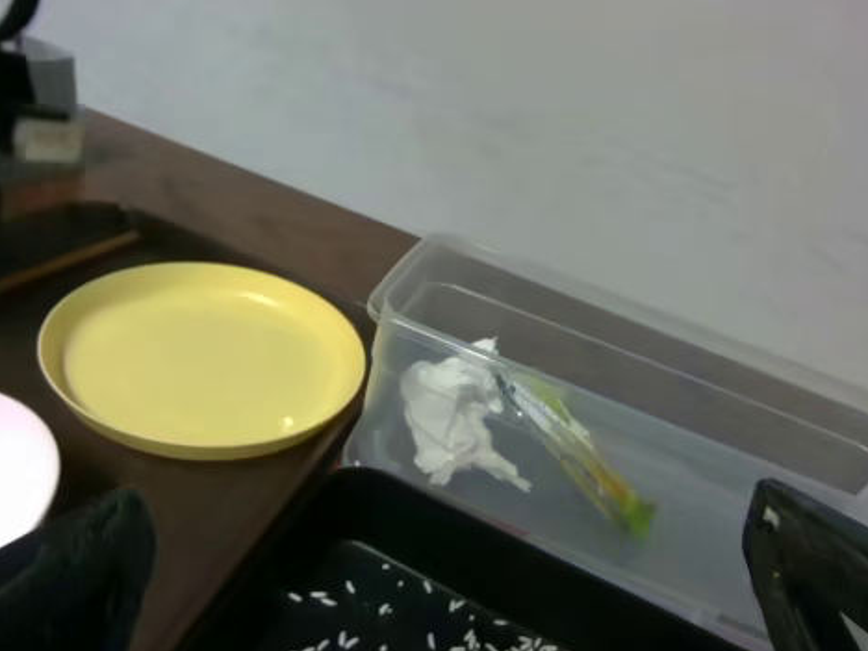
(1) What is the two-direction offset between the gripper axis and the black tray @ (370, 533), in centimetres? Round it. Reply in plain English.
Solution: In the gripper frame, pointing the fingers straight at the black tray @ (370, 533) calls for a shift of 3 centimetres left and 14 centimetres down.
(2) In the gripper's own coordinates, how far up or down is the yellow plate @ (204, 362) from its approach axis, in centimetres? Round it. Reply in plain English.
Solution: The up/down move of the end effector in its own frame that lines it up with the yellow plate @ (204, 362) is 11 centimetres down.
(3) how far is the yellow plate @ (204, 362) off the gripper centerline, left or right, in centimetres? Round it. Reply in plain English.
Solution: The off-center distance of the yellow plate @ (204, 362) from the gripper centerline is 14 centimetres left.
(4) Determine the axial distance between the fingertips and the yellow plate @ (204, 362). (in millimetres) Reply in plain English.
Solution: Projected onto the approach axis, the distance from the fingertips to the yellow plate @ (204, 362) comes to 251 millimetres.
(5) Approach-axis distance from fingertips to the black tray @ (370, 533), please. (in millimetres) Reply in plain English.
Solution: Along the gripper's pointing direction, the black tray @ (370, 533) lies ahead of the fingertips by 148 millimetres.
